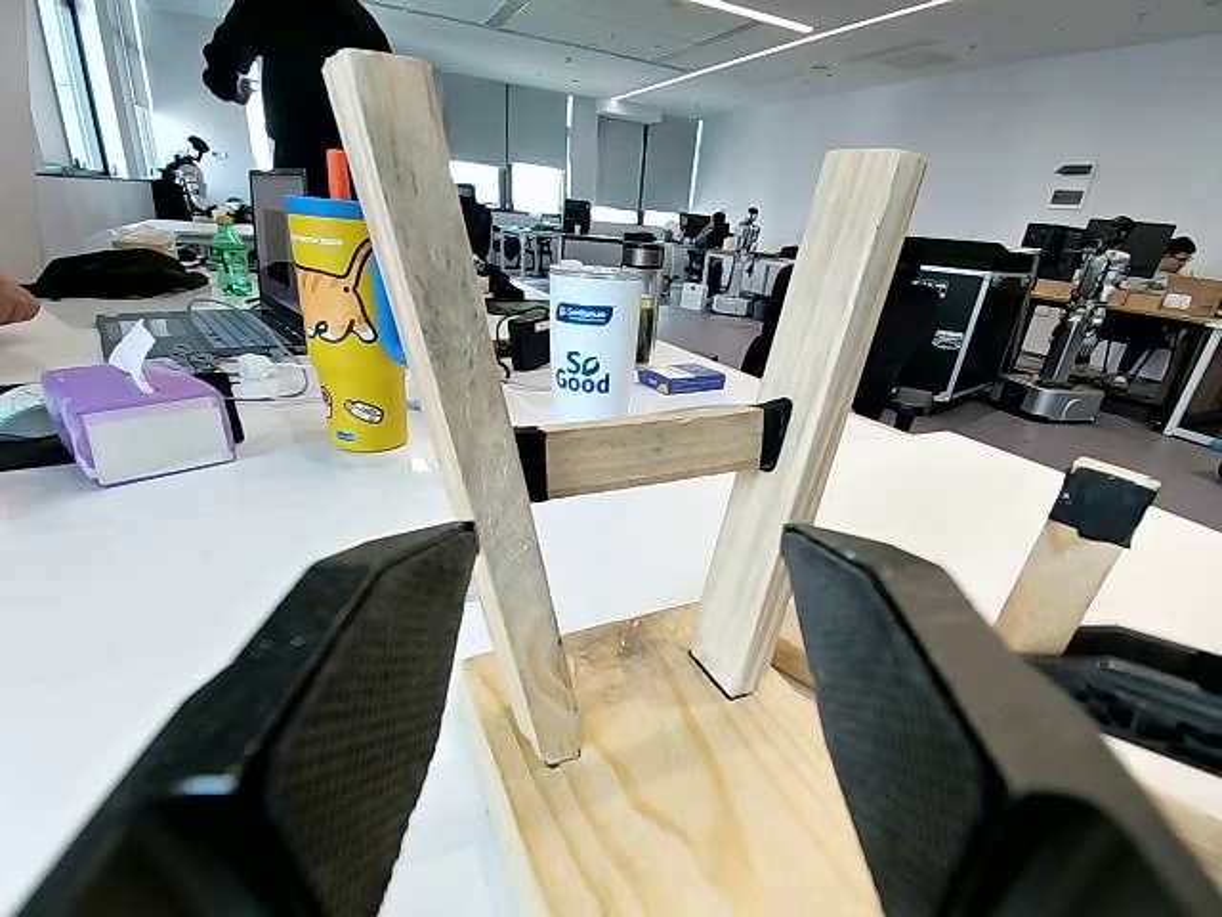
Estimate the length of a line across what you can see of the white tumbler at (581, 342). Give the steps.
Real span ≈ 8.0 cm
Endpoints: (550, 342), (636, 342)
Span in pixels = 636 - 550 = 86 px
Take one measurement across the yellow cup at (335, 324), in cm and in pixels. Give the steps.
Real span ≈ 6.4 cm
Endpoints: (307, 332), (377, 314)
Span in pixels = √((377 - 307)² + (332 - 314)²) = 72 px
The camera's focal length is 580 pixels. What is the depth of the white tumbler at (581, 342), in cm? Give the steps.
Distance = focal length × real span / span in pixels = 580 × 8.0 / 86 = 54.0 cm
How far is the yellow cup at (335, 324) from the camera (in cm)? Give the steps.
Distance = focal length × real span / span in pixels = 580 × 6.4 / 72 = 51.6 cm
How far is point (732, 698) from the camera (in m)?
0.255
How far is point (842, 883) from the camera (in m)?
0.187
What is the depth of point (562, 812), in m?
0.198
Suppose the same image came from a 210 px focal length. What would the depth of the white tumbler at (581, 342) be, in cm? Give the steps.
Distance = focal length × real span / span in pixels = 210 × 8.0 / 86 = 19.5 cm
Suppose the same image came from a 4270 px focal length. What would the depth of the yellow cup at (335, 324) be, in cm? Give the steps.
Distance = focal length × real span / span in pixels = 4270 × 6.4 / 72 = 379.6 cm
